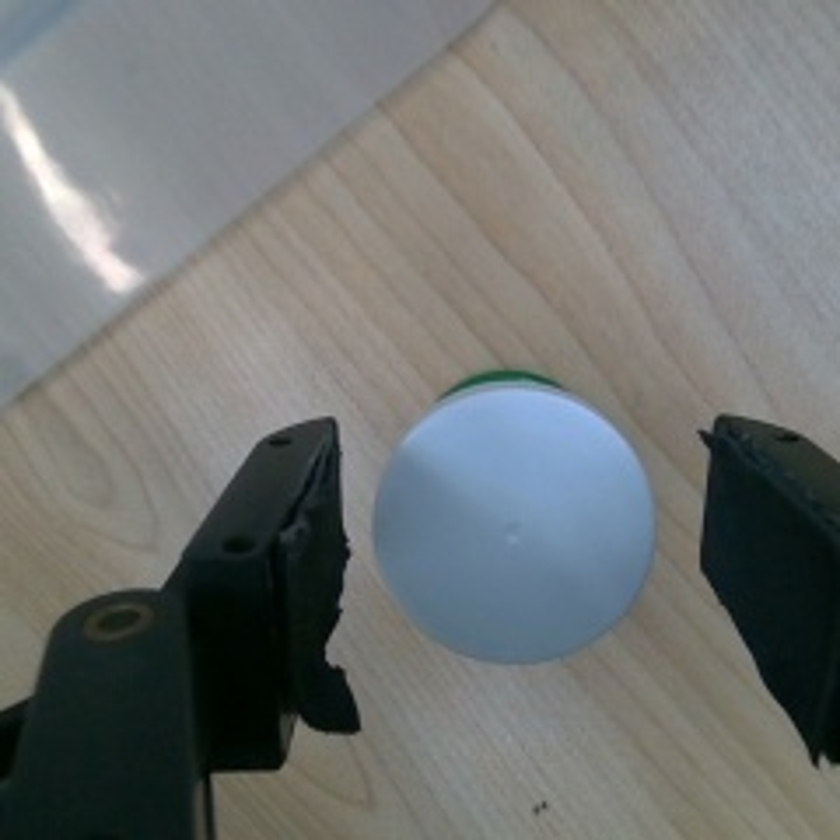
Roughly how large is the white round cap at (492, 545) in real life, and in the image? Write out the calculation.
Actual size: about 3.9 cm
Opposite edges: (416, 622), (612, 427)
Size in pixels = sqrt((612 - 416)^2 + (622 - 427)^2) = 276 px
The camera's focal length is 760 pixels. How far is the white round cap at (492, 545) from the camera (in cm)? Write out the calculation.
Depth = focal length * actual size / size in pixels = 760 * 3.9 / 276 = 10.7 cm
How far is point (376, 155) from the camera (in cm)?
15.4
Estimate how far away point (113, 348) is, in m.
0.160
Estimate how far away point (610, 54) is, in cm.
15.0
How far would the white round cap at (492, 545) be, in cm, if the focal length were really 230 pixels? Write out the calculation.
Depth = focal length * actual size / size in pixels = 230 * 3.9 / 276 = 3.2 cm
